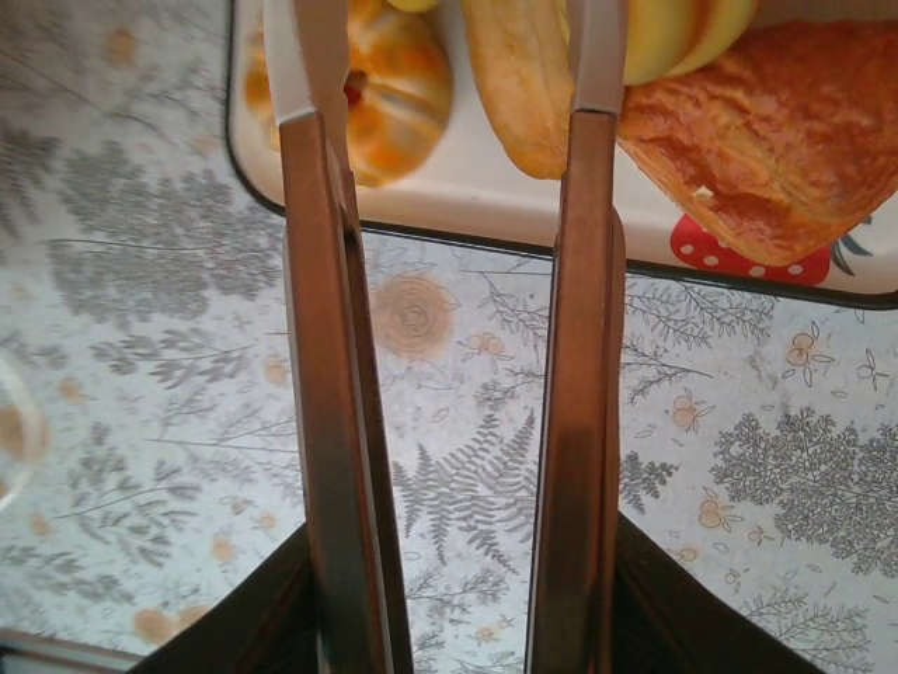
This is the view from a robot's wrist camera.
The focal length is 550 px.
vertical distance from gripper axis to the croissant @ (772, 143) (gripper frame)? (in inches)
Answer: 1.8in up
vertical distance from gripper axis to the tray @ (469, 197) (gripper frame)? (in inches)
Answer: 0.5in up
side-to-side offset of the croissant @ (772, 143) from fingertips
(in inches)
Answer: 4.8in to the right
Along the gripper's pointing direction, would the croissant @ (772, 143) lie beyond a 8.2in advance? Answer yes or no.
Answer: No
